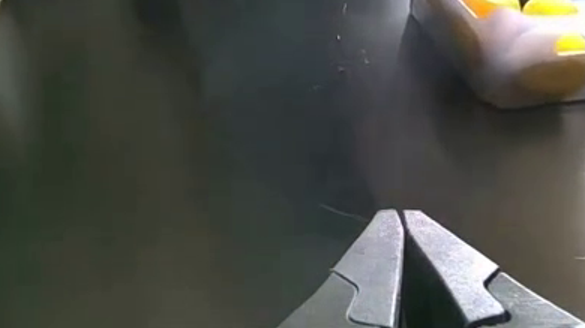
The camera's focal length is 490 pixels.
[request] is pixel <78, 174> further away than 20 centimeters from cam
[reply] yes
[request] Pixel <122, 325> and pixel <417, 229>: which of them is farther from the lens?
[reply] pixel <122, 325>
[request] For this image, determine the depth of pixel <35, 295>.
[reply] 24.4 centimeters
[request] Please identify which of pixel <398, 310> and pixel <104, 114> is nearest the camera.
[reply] pixel <398, 310>
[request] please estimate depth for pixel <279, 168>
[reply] 30.6 centimeters
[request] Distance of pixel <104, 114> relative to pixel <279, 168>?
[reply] 12.6 centimeters
